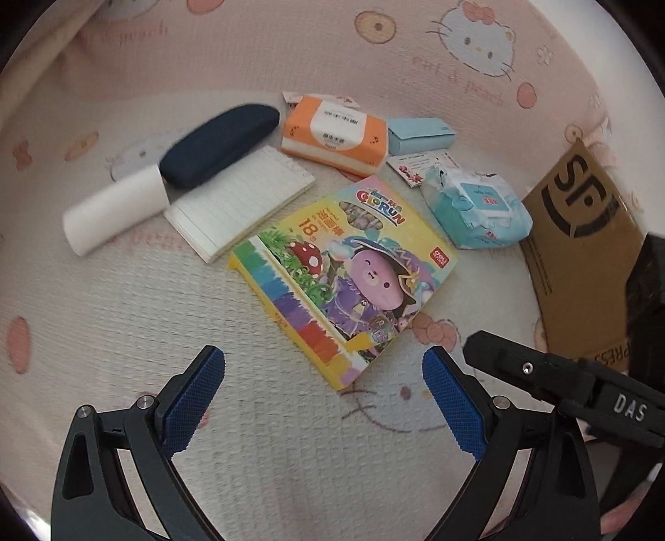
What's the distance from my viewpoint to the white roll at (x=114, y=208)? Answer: 15 centimetres.
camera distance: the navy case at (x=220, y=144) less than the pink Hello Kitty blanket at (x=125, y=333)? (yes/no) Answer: No.
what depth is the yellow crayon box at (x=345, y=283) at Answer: 19 centimetres.
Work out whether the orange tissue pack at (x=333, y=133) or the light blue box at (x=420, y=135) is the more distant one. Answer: The light blue box.
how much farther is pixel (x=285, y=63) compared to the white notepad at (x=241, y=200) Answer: 8 centimetres.
